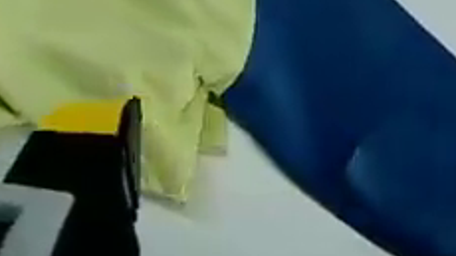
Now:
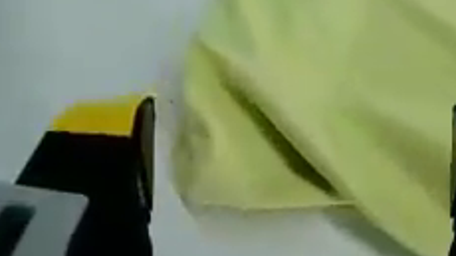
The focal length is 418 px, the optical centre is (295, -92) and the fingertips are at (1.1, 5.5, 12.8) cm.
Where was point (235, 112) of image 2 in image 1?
out of view
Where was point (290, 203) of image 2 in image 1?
out of view
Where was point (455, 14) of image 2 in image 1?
out of view
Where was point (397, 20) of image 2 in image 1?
out of view
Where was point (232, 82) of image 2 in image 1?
out of view
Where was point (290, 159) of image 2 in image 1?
out of view
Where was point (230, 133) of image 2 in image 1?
out of view
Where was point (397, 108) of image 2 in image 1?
[69, 41]
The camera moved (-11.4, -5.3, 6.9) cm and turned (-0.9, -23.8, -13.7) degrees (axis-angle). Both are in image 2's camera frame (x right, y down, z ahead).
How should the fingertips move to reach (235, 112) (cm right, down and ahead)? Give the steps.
In image 1: out of view, so can't triangulate
Estimated depth ≈ 18.6 cm
Right of the camera ≈ -3.0 cm
Down from the camera ≈ 10.0 cm
Offset = (right, down, depth) - fingertips = (-3.0, 10.0, 18.6) - (1.1, 5.5, 12.8) = (-4.1, 4.5, 5.8) cm
Is that point where the fingertips would close? no
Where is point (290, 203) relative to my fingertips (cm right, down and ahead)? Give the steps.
In image 1: out of view, so can't triangulate
Estimated depth ≈ 16.3 cm
Right of the camera ≈ -0.3 cm
Down from the camera ≈ 14.0 cm
Offset = (right, down, depth) - fingertips = (-0.3, 14.0, 16.3) - (1.1, 5.5, 12.8) = (-1.4, 8.5, 3.5) cm
Is that point where the fingertips would close? no
